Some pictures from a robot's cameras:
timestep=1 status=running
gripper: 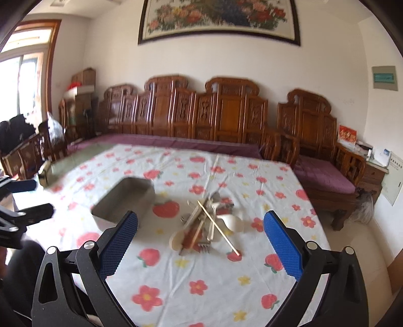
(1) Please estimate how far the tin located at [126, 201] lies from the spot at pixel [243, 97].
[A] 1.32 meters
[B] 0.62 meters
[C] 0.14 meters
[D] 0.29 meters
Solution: A
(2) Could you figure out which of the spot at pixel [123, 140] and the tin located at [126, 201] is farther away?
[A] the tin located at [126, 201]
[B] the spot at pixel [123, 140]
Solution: B
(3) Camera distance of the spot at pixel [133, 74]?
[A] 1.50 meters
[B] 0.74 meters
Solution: A
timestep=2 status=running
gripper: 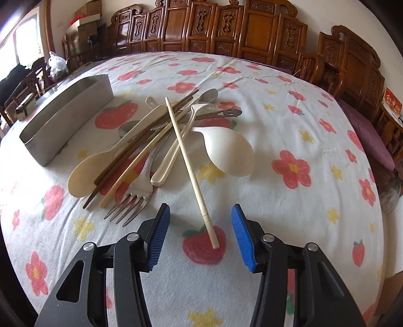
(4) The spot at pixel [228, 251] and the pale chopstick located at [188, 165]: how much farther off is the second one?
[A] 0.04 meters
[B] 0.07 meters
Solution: A
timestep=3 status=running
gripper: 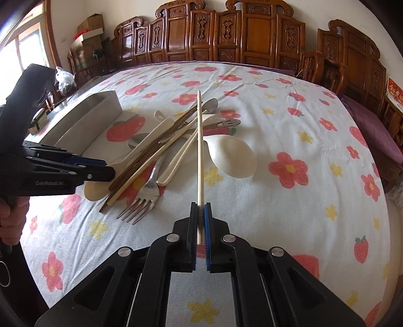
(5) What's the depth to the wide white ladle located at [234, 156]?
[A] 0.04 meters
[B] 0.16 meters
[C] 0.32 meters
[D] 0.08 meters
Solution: B
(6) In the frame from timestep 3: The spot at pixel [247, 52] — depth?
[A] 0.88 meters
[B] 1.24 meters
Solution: A
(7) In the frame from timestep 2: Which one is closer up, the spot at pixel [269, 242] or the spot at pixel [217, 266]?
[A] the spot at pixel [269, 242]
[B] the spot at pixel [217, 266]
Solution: A
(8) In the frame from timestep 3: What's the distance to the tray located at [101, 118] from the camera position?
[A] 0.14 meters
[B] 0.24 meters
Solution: B
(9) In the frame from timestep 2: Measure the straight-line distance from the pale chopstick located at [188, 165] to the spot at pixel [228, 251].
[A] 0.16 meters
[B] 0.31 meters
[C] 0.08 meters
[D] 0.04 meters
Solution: C
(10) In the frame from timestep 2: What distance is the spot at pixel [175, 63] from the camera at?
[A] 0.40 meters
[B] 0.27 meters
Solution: A
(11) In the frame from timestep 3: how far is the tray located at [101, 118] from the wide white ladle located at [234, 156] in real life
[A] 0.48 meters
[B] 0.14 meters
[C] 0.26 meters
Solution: C
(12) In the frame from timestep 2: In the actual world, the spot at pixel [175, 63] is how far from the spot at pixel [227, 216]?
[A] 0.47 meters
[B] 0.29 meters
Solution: A
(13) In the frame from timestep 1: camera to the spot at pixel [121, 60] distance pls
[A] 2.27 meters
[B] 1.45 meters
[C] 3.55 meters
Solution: B
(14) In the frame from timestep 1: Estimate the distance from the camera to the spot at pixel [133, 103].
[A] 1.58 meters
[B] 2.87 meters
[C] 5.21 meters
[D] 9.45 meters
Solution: A
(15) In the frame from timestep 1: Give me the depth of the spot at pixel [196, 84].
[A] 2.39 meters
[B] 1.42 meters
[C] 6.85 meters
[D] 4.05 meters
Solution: B
